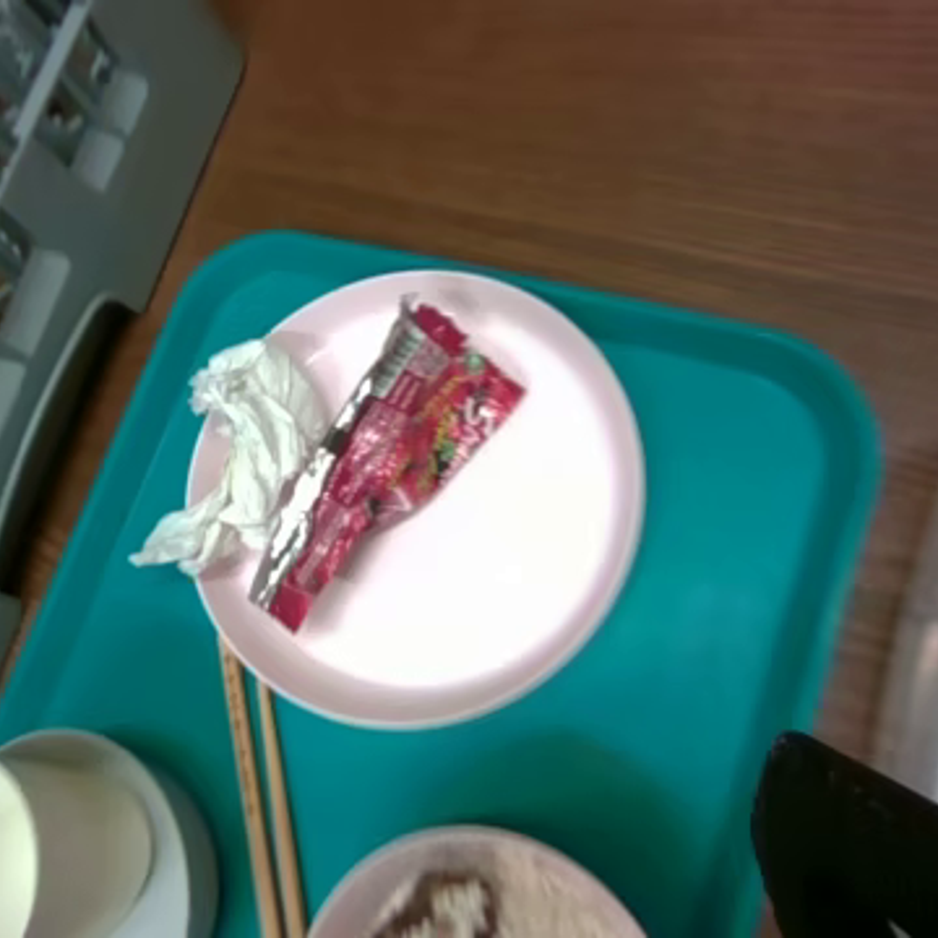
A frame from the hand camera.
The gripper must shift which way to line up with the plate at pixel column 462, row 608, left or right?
right
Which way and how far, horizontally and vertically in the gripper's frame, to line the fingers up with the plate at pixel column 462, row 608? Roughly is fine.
The gripper should go 4 cm to the right and 12 cm down.
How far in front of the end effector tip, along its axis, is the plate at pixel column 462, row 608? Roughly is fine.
About 21 cm, forward only.
